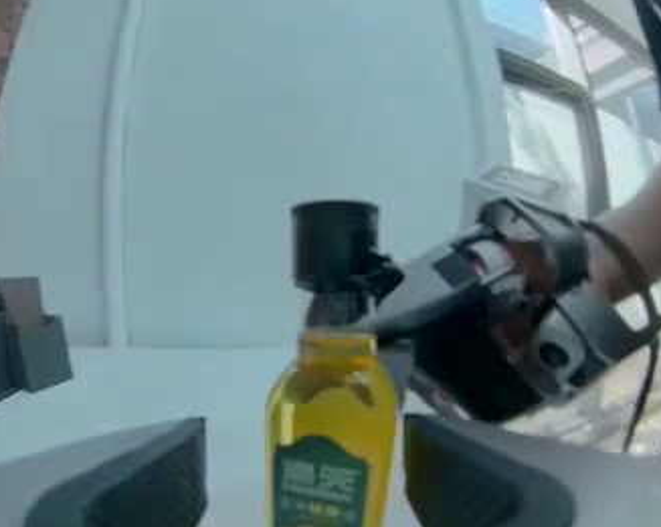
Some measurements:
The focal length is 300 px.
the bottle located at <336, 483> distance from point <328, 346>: 5.0 cm
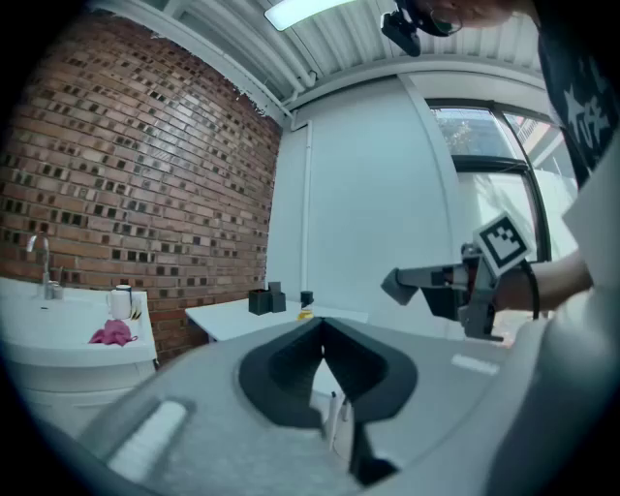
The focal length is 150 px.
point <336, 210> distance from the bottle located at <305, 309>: 70.5 cm
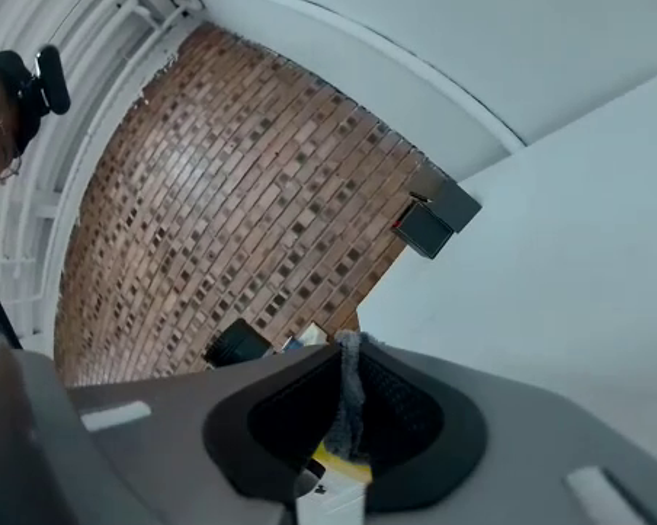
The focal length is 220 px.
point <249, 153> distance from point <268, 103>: 23.5 cm
